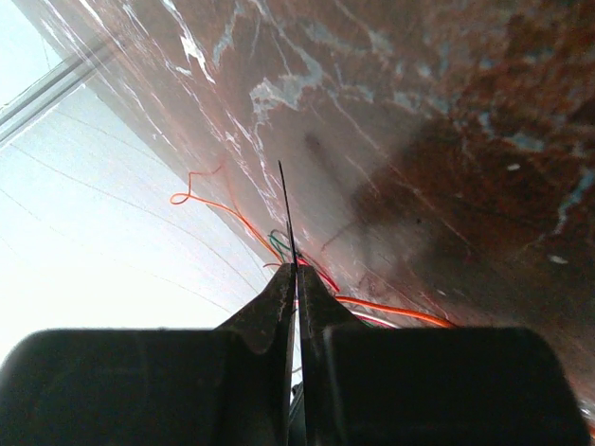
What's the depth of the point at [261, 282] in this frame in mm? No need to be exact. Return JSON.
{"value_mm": 668}
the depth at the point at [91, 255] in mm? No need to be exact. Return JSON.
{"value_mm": 625}
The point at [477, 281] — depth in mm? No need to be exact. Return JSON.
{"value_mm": 80}
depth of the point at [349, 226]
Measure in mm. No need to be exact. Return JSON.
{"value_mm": 121}
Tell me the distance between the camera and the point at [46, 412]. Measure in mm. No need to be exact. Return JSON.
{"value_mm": 30}
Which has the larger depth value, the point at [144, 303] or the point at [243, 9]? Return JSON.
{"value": "point at [144, 303]"}
